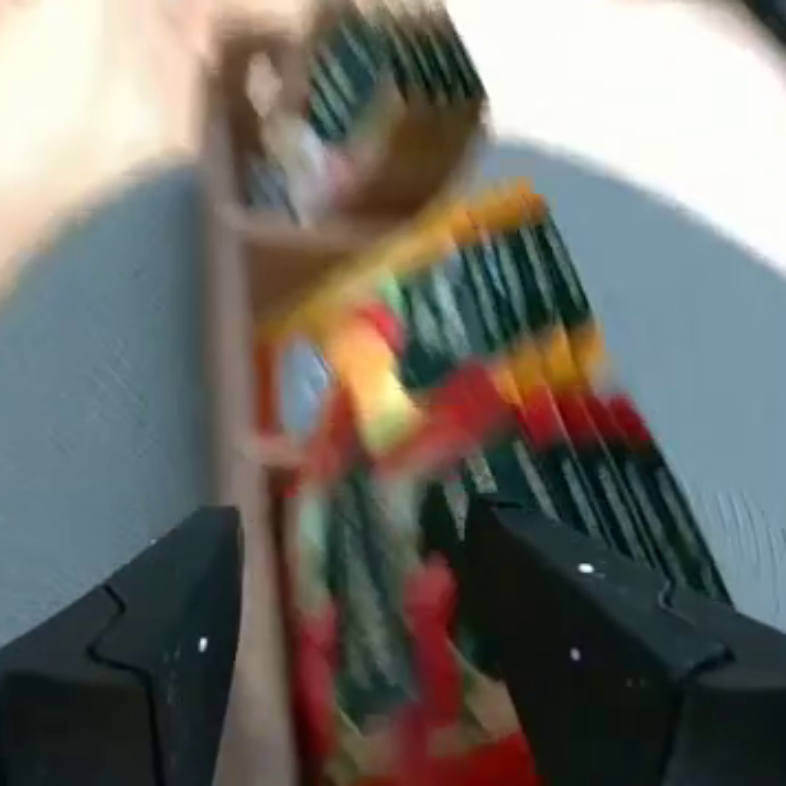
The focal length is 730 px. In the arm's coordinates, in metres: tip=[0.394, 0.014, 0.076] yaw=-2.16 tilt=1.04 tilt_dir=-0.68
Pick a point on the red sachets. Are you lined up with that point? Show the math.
Red sachets: pixel (388, 529)
Going straight down, the gripper lands at: (326, 613)
Gap right in the picture ≈ 0.010 m
Gap up in the picture ≈ 0.012 m
Picture right, in the arm's axes = (cos(yaw), sin(yaw)) = (cos(-2.16), sin(-2.16)) = (-0.556, -0.831)
Picture up, in the arm's axes = (-sin(yaw), cos(yaw)) = (0.831, -0.556)
Move = gap right · picture right + gap up · picture up = 0.010 · (-0.556, -0.831) + 0.012 · (0.831, -0.556) = (0.004, -0.015) m
Target = tip + move = (0.394, 0.014) + (0.004, -0.015) = (0.398, -0.001) m
Length of the move = √(0.004² + (-0.015)²) = 0.016 m
Lined up (within 0.02 m)? 0.016 < 0.02, so yes
